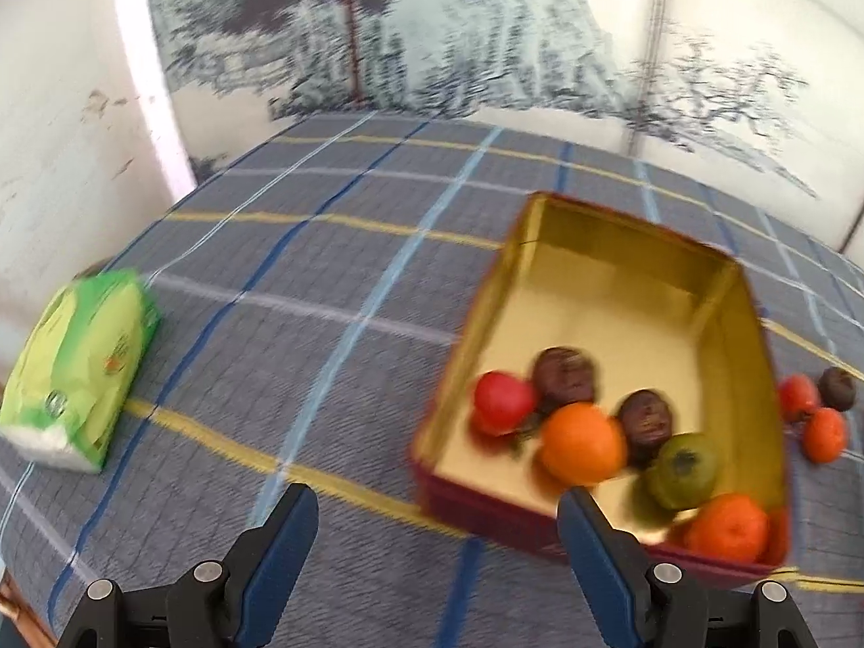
Q1. Should the operator aim the camera further left or right to push the tangerine at 582,443 out of the frame sooner?
A1. left

Q2. If the red fruit at 505,398 were shoved sideways into the green fruit at 681,478, which side of the red fruit at 505,398 would take the hit, right or left, as the camera sees it?
A2. right

Q3. To place a cup beside the red fruit at 505,398 on the side away from the green fruit at 681,478, should it go left or right of the red fruit at 505,398 in the image?
A3. left

Q4. Which side edge of the frame is the tangerine at 582,443 farthest from: left or right?
A4. left

